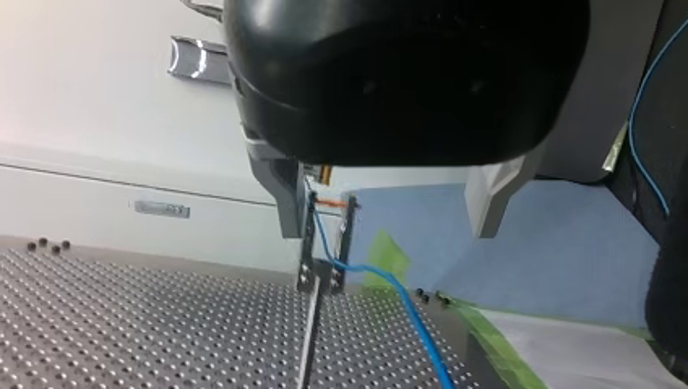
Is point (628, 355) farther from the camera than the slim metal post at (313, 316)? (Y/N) Y
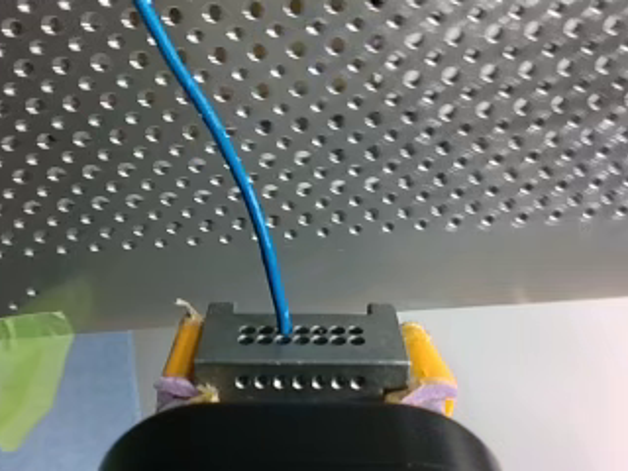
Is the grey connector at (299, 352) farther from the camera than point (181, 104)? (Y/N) N
